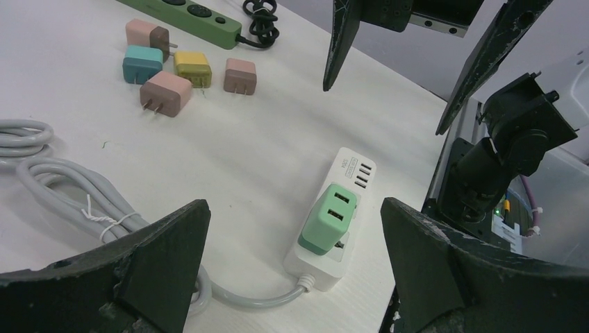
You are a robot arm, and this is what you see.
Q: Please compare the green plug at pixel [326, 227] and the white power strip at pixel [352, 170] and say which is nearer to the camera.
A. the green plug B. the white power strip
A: A
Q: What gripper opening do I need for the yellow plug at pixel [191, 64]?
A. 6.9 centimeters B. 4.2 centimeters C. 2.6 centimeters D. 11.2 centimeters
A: B
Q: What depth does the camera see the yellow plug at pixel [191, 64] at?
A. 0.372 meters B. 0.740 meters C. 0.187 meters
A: A
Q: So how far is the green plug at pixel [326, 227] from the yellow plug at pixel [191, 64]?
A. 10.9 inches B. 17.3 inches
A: A
